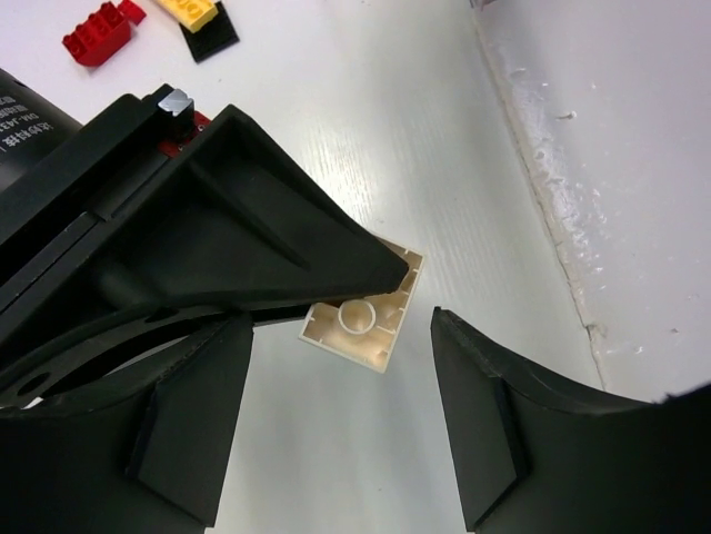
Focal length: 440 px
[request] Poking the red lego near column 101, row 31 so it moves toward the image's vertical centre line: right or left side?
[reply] left
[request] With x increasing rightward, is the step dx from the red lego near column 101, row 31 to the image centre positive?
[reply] yes
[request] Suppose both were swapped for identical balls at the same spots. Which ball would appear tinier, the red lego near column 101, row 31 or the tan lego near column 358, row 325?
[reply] the red lego
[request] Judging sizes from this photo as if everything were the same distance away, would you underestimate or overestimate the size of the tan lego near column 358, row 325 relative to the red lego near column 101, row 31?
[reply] overestimate
